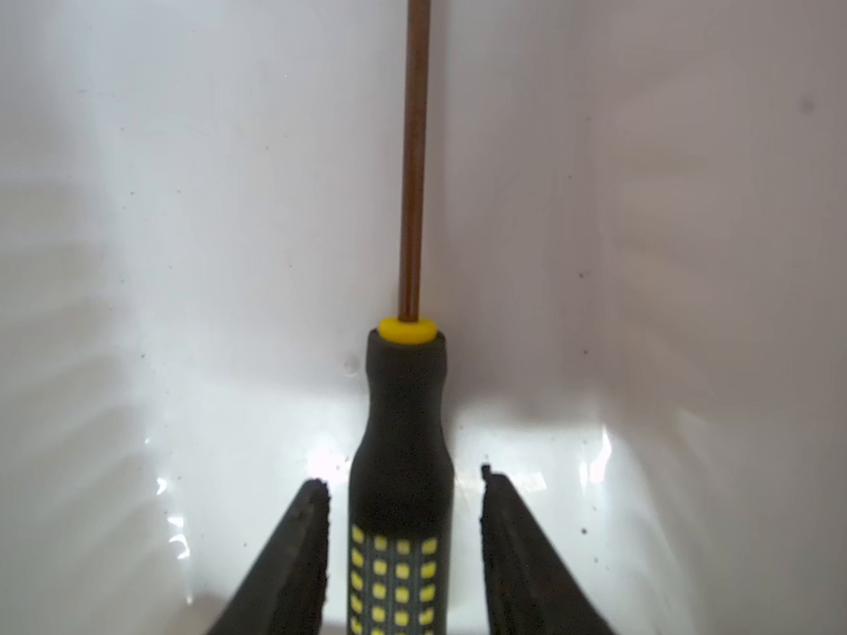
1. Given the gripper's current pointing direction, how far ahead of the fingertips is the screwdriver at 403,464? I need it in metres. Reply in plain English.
The forward distance from the fingertips along the gripper's pointing direction to the screwdriver at 403,464 is 0.009 metres.
